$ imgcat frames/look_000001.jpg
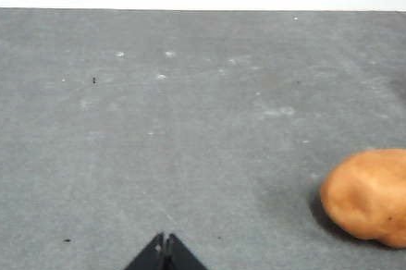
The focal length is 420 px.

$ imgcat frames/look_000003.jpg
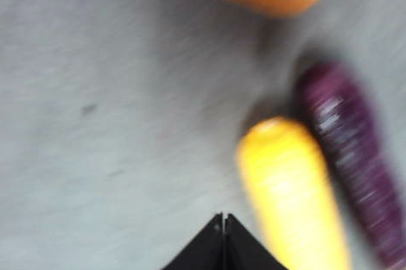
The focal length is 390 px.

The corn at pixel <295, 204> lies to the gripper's right.
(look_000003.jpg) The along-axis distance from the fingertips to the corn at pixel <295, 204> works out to 7.6cm.
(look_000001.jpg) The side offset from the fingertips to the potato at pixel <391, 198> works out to 13.1cm to the right.
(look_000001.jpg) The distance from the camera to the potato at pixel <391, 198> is 24.4cm.
